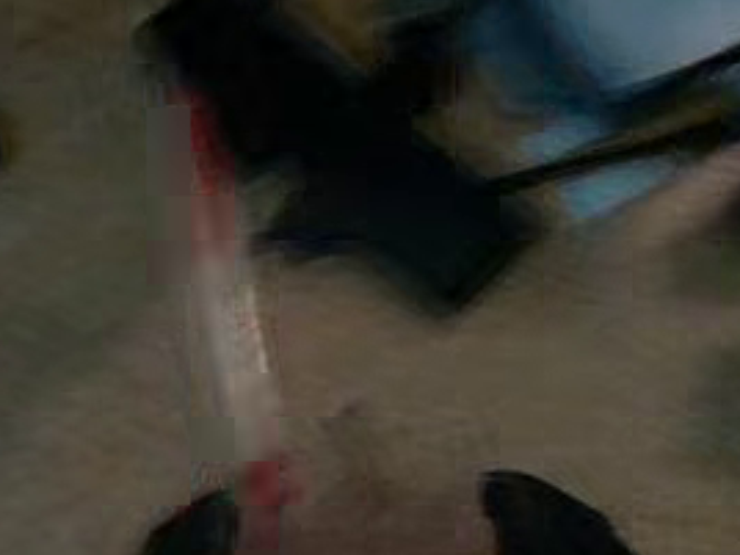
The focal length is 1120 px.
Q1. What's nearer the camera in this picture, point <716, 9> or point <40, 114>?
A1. Point <716, 9>, it seems.

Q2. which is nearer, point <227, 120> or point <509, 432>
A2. Closer: point <509, 432>

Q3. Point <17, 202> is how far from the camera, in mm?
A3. Looks like 222 mm.

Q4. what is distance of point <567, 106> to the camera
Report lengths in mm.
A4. The depth is 211 mm.

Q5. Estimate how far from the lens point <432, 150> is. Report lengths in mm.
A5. Looks like 207 mm.

